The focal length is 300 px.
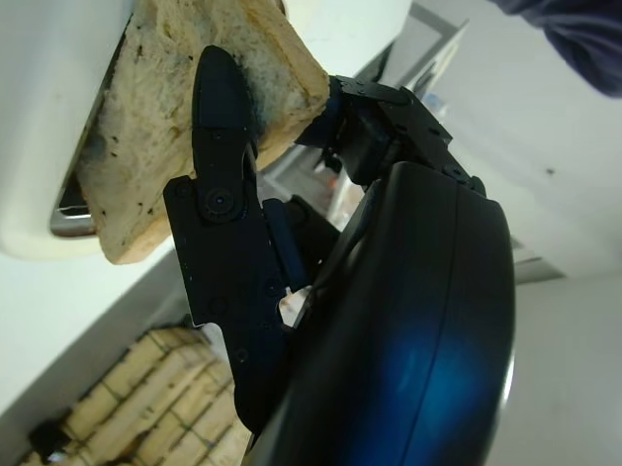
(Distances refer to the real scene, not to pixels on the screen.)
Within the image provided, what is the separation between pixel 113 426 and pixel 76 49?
3.780 m

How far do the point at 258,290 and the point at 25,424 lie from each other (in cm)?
389.4

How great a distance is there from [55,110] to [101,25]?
0.034m

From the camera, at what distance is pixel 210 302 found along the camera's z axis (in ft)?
0.236

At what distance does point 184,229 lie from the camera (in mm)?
75

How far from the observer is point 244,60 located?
0.307 ft

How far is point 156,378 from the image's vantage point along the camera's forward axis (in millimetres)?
3055

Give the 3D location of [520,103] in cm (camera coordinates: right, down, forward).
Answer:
(157.5, -97.4, 225.1)

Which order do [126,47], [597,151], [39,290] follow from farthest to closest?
[597,151] → [39,290] → [126,47]

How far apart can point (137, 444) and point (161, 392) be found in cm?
51.5

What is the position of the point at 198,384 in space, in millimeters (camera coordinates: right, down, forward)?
(-1225, 1643, 3212)

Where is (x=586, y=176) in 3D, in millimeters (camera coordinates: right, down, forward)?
(2208, -451, 2392)

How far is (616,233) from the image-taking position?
8.613ft

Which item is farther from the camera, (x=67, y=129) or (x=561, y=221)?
(x=561, y=221)

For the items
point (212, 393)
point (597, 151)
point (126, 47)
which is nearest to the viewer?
point (126, 47)

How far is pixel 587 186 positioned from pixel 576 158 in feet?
1.021

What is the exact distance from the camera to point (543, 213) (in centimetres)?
290.3

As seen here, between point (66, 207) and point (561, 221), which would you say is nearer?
point (66, 207)

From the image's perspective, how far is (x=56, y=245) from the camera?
0.137 metres

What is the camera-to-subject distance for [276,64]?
9.1 centimetres

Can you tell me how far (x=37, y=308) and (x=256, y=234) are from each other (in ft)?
1.617

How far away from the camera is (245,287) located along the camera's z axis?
0.073 metres

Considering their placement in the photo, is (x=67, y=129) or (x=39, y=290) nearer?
(x=67, y=129)
